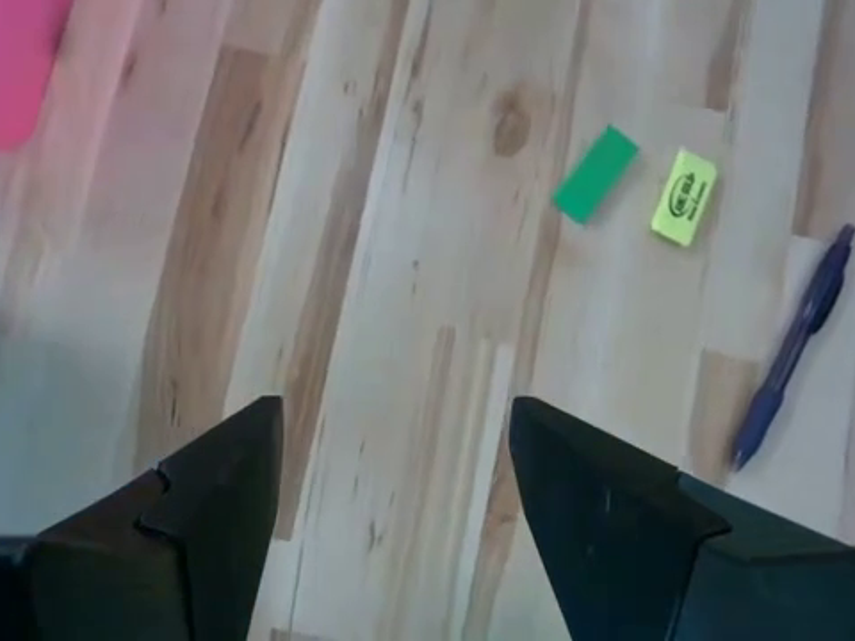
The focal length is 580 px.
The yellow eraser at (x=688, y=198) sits 25.9 centimetres from the gripper's fingertips.
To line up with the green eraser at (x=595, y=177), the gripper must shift right.
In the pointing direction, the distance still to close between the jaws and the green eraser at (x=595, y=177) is 20.6 centimetres.
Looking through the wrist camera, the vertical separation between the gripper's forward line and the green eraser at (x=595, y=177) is 2.7 centimetres up.
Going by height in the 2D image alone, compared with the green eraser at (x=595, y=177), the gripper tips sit lower.
